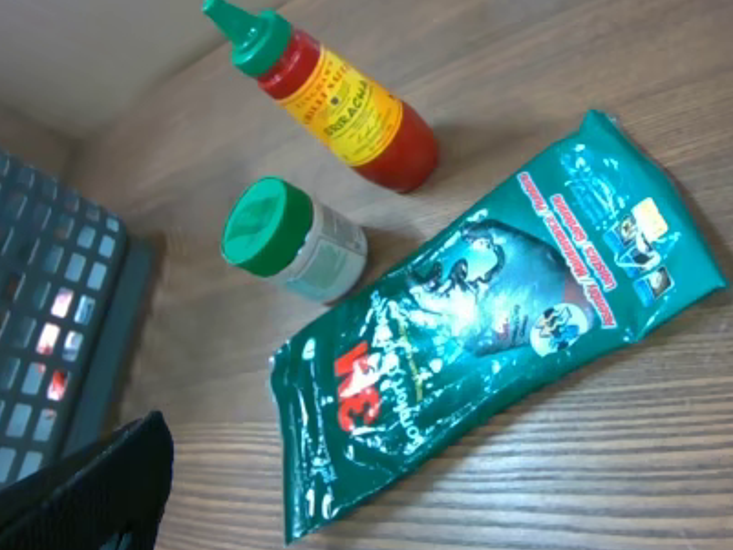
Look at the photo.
From the camera's viewpoint, is the gripper to the left of the bottle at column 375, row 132?
A) Yes B) No
B
With the bottle as the goal, is the required motion of the green pouch to the left or to the right in the image?
A) left B) right
A
Say the robot moves its gripper 400 millimetres forward in the direction it's pointing. Would the fingertips end up past where they'd be level with the green lid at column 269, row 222?
A) No B) Yes
B
In the image, should the green pouch move up or down to reach the bottle?
A) up B) down
A
in this photo, which way does the green pouch have to slide to end up at the green lid: right or left?
A) left B) right
A
Looking at this image, if the gripper moves 500 millimetres forward, will the fingertips travel beyond the bottle?
A) No B) Yes
B
